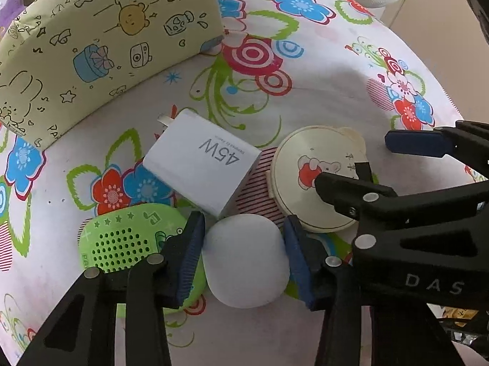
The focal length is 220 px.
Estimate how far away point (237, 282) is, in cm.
9.8
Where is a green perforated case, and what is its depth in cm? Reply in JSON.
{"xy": [116, 240], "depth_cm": 11.7}
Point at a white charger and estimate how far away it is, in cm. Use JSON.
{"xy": [205, 163], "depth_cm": 11.8}
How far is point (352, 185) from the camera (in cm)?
9.8
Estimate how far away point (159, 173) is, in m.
0.117
